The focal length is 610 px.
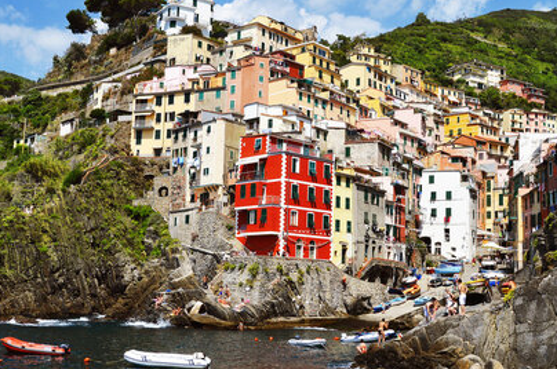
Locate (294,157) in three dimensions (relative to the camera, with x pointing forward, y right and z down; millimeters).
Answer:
(66176, 1715, -2913)

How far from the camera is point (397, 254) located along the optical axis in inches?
3053

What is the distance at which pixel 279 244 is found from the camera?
2524 inches

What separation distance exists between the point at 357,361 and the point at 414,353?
4.60 metres

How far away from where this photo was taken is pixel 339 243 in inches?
2748

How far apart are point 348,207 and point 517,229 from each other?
64.6ft

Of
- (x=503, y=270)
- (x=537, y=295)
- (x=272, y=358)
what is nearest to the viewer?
(x=537, y=295)

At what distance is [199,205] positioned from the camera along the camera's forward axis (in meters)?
71.6

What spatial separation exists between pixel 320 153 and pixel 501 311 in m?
45.6

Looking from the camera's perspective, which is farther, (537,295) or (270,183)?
(270,183)

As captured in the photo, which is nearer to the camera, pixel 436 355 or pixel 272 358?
pixel 436 355

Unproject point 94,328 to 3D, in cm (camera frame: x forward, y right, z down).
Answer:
(5479, -1664, 1303)

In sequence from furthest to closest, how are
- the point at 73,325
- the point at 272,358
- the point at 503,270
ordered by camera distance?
the point at 503,270 > the point at 73,325 > the point at 272,358

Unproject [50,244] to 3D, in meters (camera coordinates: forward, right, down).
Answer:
(68.29, -25.67, 6.75)

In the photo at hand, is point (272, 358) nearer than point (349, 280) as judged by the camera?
Yes

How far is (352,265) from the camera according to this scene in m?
69.9

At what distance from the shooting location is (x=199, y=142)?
7543 cm

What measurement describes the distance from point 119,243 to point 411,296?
33.5 m

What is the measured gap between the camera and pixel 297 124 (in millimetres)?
76366

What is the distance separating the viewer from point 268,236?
212 ft

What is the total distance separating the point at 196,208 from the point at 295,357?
33.5 metres

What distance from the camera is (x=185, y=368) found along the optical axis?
35.3 m

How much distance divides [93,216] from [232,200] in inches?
654
